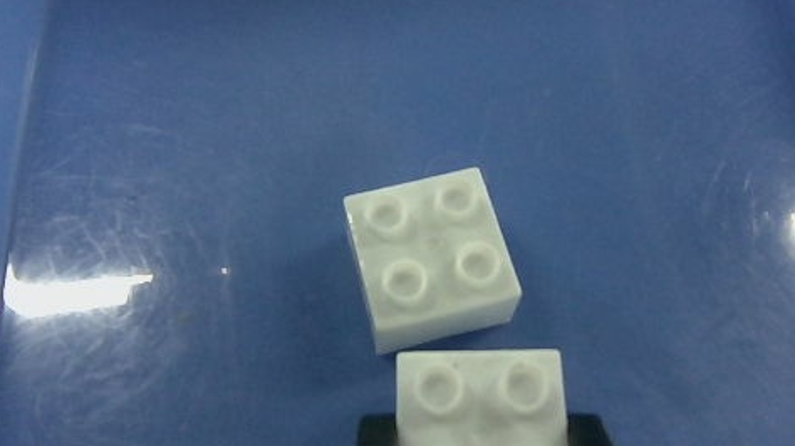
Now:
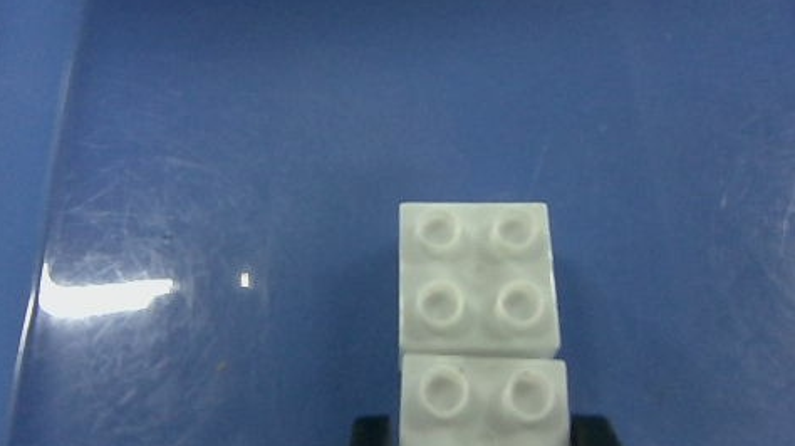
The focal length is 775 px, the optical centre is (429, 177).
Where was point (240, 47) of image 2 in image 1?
[202, 21]
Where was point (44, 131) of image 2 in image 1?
[14, 102]
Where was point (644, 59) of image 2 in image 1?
[588, 28]
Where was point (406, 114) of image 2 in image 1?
[361, 82]
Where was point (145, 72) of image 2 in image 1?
[110, 46]
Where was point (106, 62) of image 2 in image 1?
[73, 37]
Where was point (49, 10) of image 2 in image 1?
out of view
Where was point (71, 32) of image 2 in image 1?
[39, 9]
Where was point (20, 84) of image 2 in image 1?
out of view
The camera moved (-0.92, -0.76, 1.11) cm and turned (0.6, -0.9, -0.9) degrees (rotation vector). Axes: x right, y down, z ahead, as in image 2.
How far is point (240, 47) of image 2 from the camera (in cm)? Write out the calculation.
Match in image 1: (202, 21)
Lens distortion: small
Without the rotation = (202, 21) rotated by (-0.6, 0.9, 0.9) degrees = (218, 27)
Disparity in x = 218 − 240 = -22 px
Pixels from centre = 218 − 429 = -211 px
Depth = (focal length × move right − pixels from centre × move ahead) ÷ disparity = (775 × (-0.92) − (-211) × 1.11) ÷ (-22) = (-713 − (-234.21)) ÷ (-22) = -478.79 ÷ (-22) = 21.8 cm
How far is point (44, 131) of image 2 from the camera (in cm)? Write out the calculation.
Match in image 1: (14, 102)
Lens distortion: small
Without the rotation = (14, 102) rotated by (-0.6, 0.9, 0.9) degrees = (31, 104)
Disparity in y = 104 − 131 = -27 px
Pixels from centre = 104 − 177 = -73 px
Depth = (focal length × move down − pixels from centre × move ahead) ÷ disparity = (775 × (-0.76) − (-73) × 1.11) ÷ (-27) = (-589 − (-81.03)) ÷ (-27) = -507.97 ÷ (-27) = 18.8 cm
